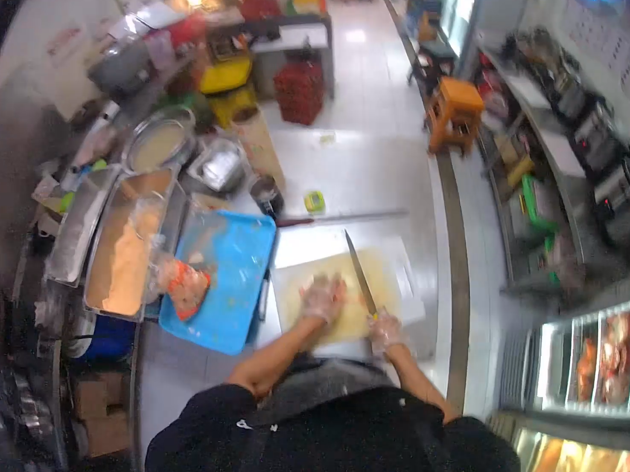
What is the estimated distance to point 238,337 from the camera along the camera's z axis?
62.6 cm

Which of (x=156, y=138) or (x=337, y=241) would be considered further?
(x=156, y=138)

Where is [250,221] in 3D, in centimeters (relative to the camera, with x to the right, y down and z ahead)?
(-18.9, -4.4, 75.8)

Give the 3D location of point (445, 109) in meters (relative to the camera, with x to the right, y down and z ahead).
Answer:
(0.972, -0.963, 1.623)

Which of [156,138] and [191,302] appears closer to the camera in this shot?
[191,302]

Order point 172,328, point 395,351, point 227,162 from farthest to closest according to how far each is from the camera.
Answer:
point 227,162
point 172,328
point 395,351

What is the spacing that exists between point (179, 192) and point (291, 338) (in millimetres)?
624

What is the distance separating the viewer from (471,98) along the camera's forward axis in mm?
1384

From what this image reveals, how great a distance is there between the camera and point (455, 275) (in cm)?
147.6

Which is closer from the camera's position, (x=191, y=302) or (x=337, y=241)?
(x=191, y=302)

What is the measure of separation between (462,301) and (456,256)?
0.967 feet

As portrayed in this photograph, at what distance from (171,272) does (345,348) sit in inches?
19.44

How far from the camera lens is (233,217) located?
772 millimetres

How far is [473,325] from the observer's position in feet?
4.386

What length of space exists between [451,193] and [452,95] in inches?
27.86

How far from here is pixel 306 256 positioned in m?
0.749

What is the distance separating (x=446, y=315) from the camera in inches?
53.55

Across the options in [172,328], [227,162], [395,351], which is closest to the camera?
[395,351]

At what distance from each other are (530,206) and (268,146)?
1.537 metres

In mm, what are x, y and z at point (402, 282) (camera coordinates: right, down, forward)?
(241, 125, 684)

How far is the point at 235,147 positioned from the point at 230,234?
1.026ft

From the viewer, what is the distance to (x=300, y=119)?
77.21 inches

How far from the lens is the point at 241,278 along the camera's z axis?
2.302 ft
